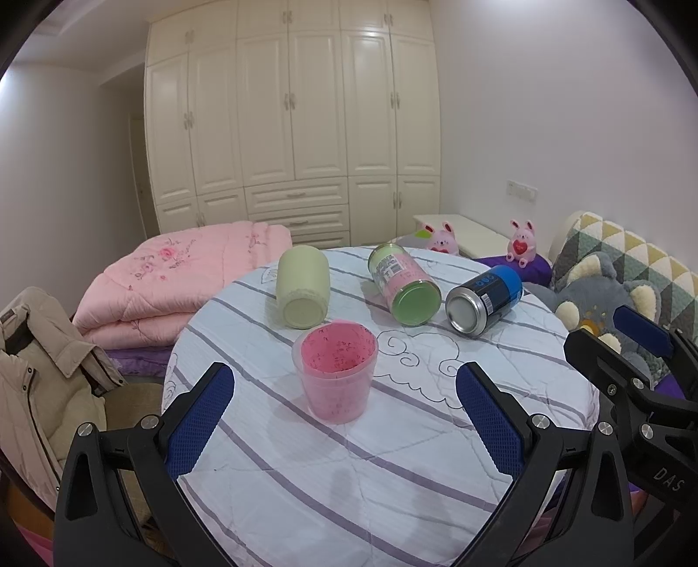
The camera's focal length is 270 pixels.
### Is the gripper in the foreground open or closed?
The gripper is open, with its jaws spread apart.

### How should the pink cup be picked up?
Gently by its sides, keeping it upright

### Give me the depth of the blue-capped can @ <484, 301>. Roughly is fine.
approx. 27 cm

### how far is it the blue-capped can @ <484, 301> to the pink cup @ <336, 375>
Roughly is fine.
approx. 20 cm

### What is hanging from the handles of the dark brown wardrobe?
The wardrobe is cream-white, not dark brown, and nothing is hanging from its handles.

